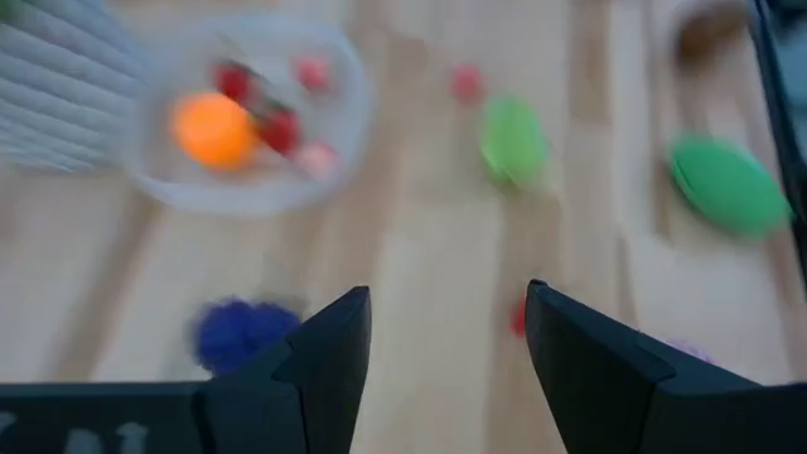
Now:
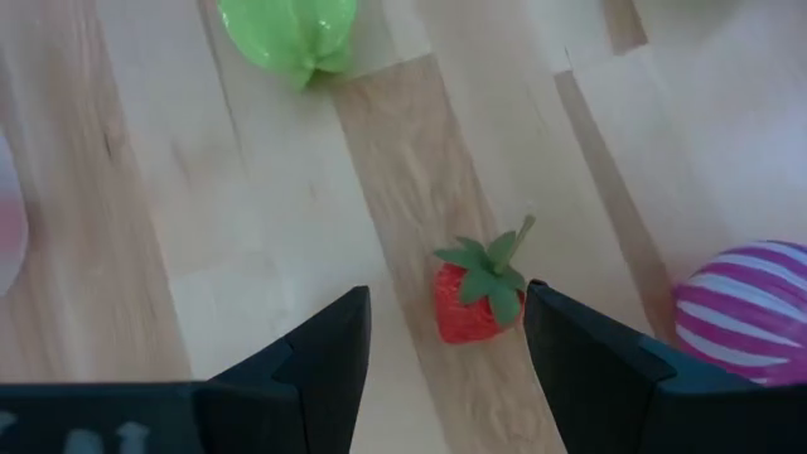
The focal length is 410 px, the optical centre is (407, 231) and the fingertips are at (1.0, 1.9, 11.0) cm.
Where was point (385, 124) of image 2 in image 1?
[523, 224]
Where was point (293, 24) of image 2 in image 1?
[511, 154]
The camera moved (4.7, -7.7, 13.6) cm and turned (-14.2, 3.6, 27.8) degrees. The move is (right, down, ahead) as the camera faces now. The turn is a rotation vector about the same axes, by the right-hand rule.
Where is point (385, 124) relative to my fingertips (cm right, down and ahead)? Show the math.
In image 1: (523, 224)
Lens distortion: small
Without the rotation = (523, 224) rotated by (14.2, -3.6, -27.8) degrees = (460, 75)
Parallax in x = 460 - 385 = 75 px
Pixels from centre = 460 - 407 = 53 px
Depth = (focal length · move right - pixels from centre · move ahead) / parallax = (410 · 4.7 - 53 · 13.6) / 75 = (1927 - 720.8) / 75 = 1206.2 / 75 = 16.1 cm
Right of the camera = (x - centre x) · depth / focal length = (385 - 407) · 16.1 / 410 = -0.9 cm
Down from the camera = (y - centre y) · depth / focal length = (124 - 231) · 16.1 / 410 = -4.2 cm
Offset = (right, down, depth) - fingertips = (-0.9, -4.2, 16.1) - (1.0, 1.9, 11.0) = (-1.9, -6.1, 5.1) cm
Between the fingers? no
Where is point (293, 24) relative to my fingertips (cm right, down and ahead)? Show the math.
In image 1: (511, 154)
Lens distortion: small
Without the rotation = (511, 154) rotated by (14.2, -3.6, -27.8) degrees = (416, 8)
Parallax in x = 416 - 293 = 123 px
Pixels from centre = 416 - 407 = 9 px
Depth = (focal length · move right - pixels from centre · move ahead) / parallax = (410 · 4.7 - 9 · 13.6) / 123 = (1927 - 122.4) / 123 = 1804.6 / 123 = 14.7 cm
Right of the camera = (x - centre x) · depth / focal length = (293 - 407) · 14.7 / 410 = -4.1 cm
Down from the camera = (y - centre y) · depth / focal length = (24 - 231) · 14.7 / 410 = -7.4 cm
Offset = (right, down, depth) - fingertips = (-4.1, -7.4, 14.7) - (1.0, 1.9, 11.0) = (-5.1, -9.3, 3.7) cm
Between the fingers? no
